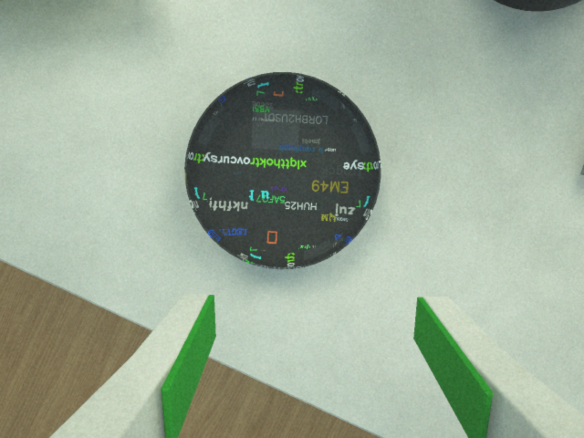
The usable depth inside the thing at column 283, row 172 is 2.1 cm.
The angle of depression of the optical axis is 86 deg.
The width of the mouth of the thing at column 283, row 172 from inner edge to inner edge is 10.2 cm.
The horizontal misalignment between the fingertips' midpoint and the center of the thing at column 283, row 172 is 4.4 cm.
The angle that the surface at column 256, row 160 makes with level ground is 0 deg.
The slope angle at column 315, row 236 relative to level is 35 deg.
